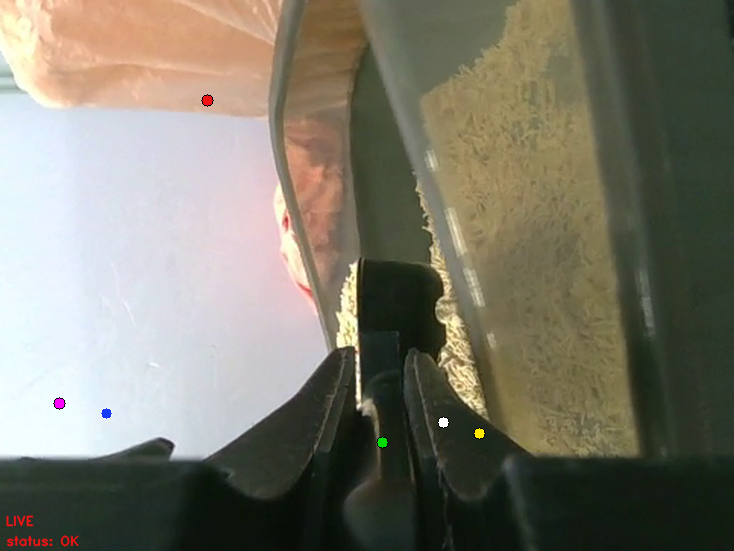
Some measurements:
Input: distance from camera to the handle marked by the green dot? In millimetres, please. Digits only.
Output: 100
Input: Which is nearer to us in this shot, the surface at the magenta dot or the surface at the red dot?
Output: surface at the red dot
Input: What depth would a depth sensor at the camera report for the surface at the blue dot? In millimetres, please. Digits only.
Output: 822
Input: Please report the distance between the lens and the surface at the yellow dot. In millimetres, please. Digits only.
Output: 89
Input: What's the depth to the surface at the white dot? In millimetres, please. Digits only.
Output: 93
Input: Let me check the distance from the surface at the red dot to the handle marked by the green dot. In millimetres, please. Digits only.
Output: 325
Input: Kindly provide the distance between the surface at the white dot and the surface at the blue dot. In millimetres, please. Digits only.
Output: 833
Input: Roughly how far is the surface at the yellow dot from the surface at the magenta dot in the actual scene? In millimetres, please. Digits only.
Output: 857
